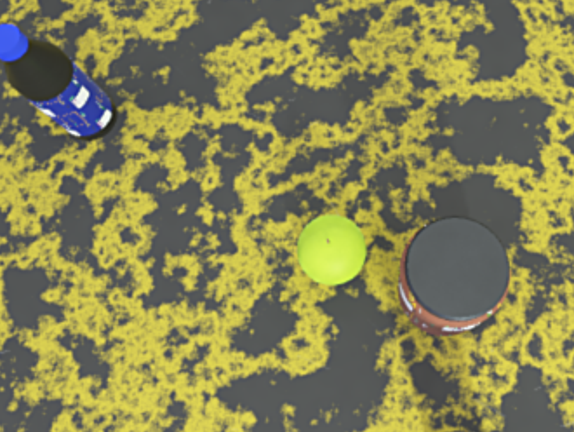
(1) The jar at pixel [453, 276] or the bottle at pixel [53, 82]: which one is nearer the camera? Use a full sentence.
Solution: Between the jar at pixel [453, 276] and the bottle at pixel [53, 82], the one that comes first in depth is the jar.
(2) The spot at [20, 72] or the spot at [482, 237]: which one is nearer the camera? Use a full sentence.
Solution: Between the spot at [20, 72] and the spot at [482, 237], the one that comes first in depth is the spot at [482, 237].
(3) The spot at [430, 258] or the spot at [70, 96]: which one is nearer the camera? Use a full sentence.
Solution: Between the spot at [430, 258] and the spot at [70, 96], the one that comes first in depth is the spot at [430, 258].
(4) The spot at [421, 312] or the spot at [254, 420]: which one is nearer the camera? Use a full sentence.
Solution: Between the spot at [421, 312] and the spot at [254, 420], the one that comes first in depth is the spot at [421, 312].
